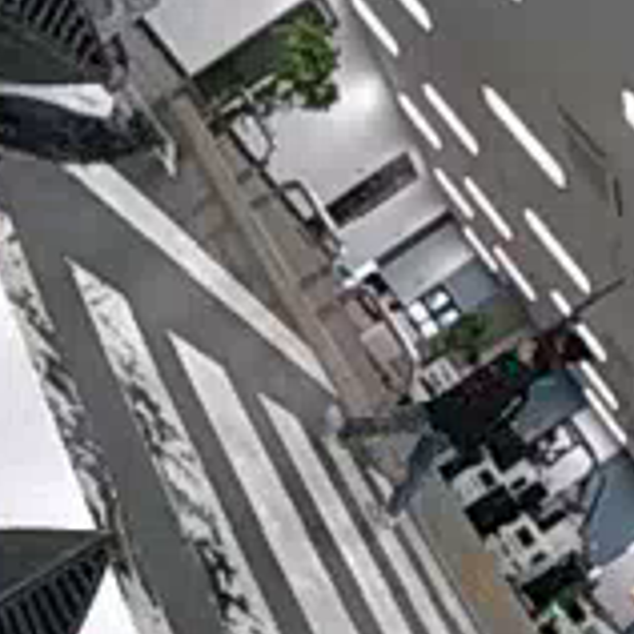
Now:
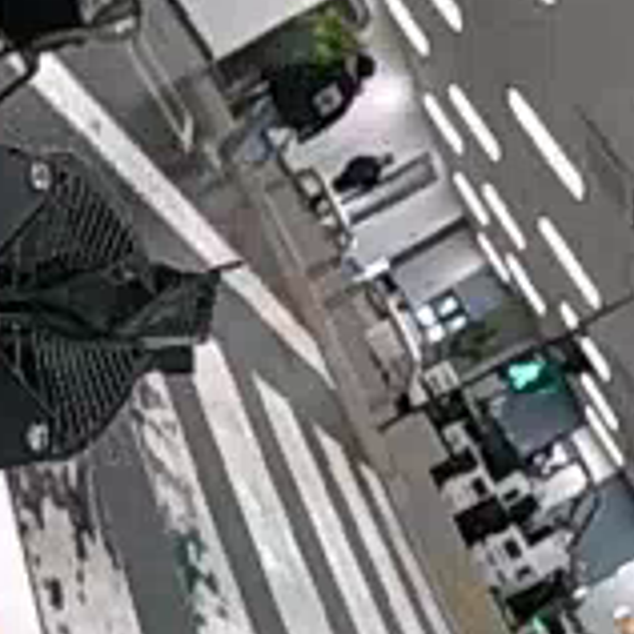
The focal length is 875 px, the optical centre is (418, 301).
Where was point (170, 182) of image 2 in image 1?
[160, 208]
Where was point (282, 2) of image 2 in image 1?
[252, 12]
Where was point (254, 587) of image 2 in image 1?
[282, 602]
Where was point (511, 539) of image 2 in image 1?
[523, 527]
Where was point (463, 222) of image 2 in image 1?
[448, 217]
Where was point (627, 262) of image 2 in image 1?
[614, 248]
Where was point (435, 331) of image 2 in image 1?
[428, 326]
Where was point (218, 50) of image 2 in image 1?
[192, 66]
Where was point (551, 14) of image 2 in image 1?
[519, 10]
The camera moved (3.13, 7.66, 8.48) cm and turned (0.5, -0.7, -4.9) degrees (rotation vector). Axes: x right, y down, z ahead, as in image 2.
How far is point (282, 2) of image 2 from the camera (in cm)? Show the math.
Same point in image 1: (252, 12)
Lens distortion: small
Corrected for the turn = (252, 12) rotated by (-0.5, 0.7, 4.9) degrees = (288, 8)
Shift in x = 288 − 282 = 6 px, too small to triangulate
Estimated depth ≈ 782.6 cm
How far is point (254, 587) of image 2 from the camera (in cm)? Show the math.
Same point in image 1: (282, 602)
Lens distortion: small
Corrected for the turn = (282, 602) rotated by (-0.5, 0.7, 4.9) degrees = (267, 598)
Shift in x = 267 − 254 = 13 px
Pixels from centre = 267 − 418 = -151 px
Depth = (focal length × move right − pixels from centre × move ahead) ÷ shift = (875 × 3.13 − (-151) × 8.48) ÷ 13 = (2738.75 − (-1280.48)) ÷ 13 = 4019.23 ÷ 13 = 309.2 cm
